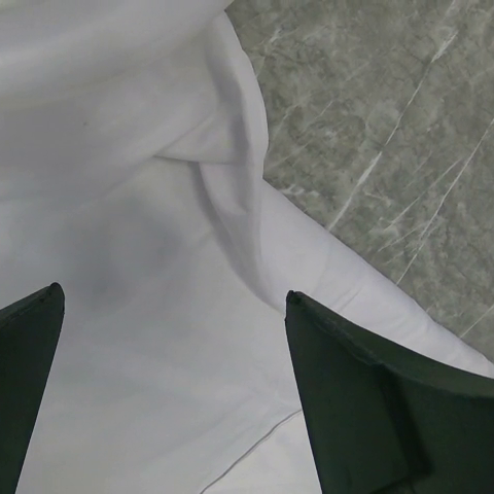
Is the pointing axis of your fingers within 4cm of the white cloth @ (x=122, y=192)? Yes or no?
No.
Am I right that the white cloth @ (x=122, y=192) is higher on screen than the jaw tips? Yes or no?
Yes.
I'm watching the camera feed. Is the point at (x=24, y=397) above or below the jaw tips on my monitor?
Below.
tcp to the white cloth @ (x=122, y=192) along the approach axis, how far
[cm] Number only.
10.1
